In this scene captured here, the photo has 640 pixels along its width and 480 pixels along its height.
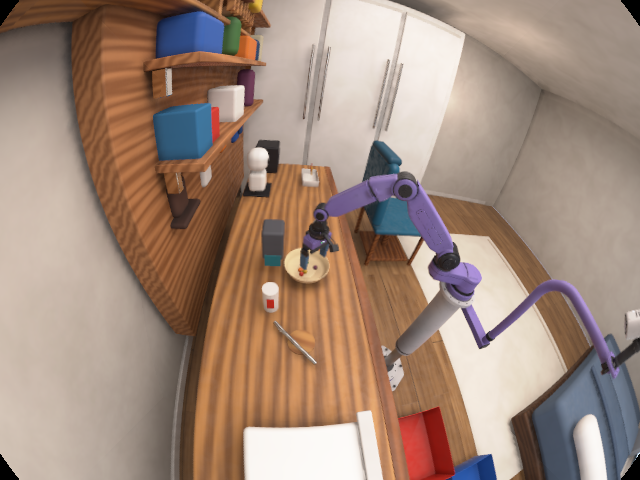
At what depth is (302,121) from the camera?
2.208 m

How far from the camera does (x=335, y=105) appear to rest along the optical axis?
6.947 feet

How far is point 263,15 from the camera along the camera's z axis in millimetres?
1053

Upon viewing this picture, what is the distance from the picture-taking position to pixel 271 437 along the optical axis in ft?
1.305

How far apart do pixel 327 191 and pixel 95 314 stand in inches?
60.13

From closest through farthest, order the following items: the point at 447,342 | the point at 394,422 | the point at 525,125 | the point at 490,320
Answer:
the point at 394,422
the point at 447,342
the point at 490,320
the point at 525,125

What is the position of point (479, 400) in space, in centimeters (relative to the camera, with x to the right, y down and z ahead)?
(124.7, 125.5, 119.7)

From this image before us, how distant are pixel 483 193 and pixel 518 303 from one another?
2.568m

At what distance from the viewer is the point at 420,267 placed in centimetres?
226.0

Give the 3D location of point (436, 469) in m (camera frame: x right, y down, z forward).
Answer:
(0.746, 1.470, 0.818)

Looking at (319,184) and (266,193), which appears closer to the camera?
(266,193)

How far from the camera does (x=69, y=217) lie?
38.6 cm

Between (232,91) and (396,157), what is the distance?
1168 mm

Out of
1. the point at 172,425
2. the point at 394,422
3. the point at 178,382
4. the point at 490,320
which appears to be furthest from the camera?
the point at 490,320

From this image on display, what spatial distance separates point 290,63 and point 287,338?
2.296 meters

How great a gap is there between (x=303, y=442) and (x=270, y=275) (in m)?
0.707

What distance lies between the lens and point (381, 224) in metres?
1.918

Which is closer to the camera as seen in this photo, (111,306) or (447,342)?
(111,306)

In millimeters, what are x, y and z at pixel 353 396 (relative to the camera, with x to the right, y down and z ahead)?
(113, 526, 651)

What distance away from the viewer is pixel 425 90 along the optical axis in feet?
6.589

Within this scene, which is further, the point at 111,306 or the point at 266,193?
the point at 266,193

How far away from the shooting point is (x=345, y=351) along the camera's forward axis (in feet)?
2.562

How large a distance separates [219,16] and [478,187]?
15.137 feet
